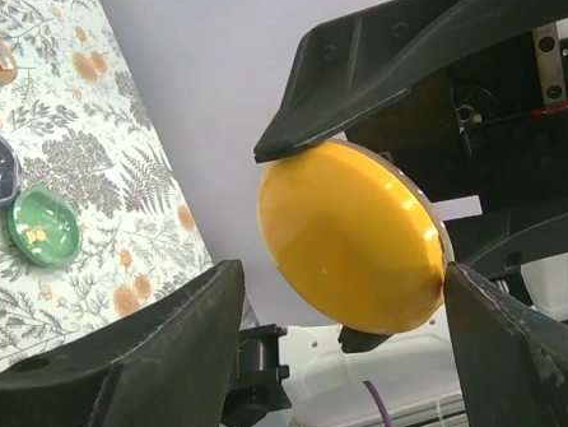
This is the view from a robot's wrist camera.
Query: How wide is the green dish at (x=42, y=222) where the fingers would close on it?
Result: Approx. 0.070 m
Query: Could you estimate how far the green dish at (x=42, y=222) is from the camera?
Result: Approx. 0.445 m
